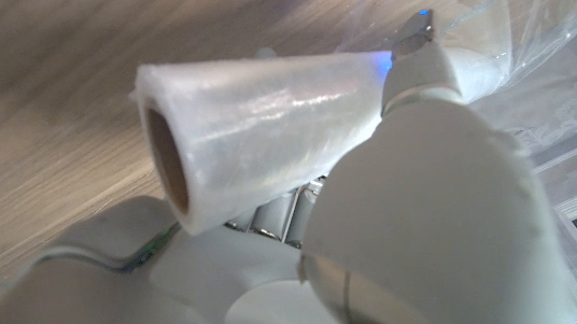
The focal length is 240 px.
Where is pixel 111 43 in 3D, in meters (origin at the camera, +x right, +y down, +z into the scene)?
(-0.081, -0.049, 0.108)

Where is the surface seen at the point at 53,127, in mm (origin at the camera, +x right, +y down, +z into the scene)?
(-131, -17, 127)

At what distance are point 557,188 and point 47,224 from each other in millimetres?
739

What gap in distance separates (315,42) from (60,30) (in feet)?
0.48

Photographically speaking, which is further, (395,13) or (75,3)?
(395,13)

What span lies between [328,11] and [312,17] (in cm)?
1.2

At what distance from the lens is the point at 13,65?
0.10m

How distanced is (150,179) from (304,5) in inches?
7.77

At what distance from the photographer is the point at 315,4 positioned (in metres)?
0.15

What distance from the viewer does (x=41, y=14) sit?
0.286ft

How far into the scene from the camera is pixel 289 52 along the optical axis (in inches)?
7.00

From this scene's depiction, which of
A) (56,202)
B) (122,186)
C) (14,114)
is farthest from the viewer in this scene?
(122,186)

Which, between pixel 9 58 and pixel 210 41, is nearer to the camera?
pixel 9 58

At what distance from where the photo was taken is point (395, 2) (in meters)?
0.19

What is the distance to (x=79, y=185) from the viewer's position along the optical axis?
182mm

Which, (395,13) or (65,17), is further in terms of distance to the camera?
(395,13)

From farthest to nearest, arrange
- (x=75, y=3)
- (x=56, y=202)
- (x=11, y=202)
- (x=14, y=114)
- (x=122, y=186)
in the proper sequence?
(x=122, y=186) > (x=56, y=202) > (x=11, y=202) > (x=14, y=114) > (x=75, y=3)

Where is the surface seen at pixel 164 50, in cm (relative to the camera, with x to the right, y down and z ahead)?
(-6.5, -5.3, 12.5)

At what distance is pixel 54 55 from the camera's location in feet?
0.33

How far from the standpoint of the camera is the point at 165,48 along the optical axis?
0.12 metres

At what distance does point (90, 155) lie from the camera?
161mm

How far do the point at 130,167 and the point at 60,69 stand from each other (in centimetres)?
10.6
